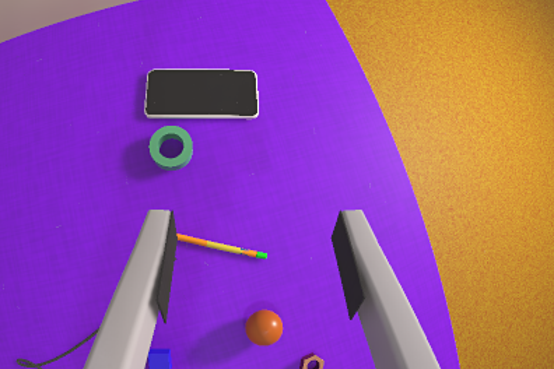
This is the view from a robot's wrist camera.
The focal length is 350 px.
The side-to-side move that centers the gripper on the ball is 0.9 in right.
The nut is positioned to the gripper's right.
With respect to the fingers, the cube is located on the left.
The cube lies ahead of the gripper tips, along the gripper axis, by 1.5 in.
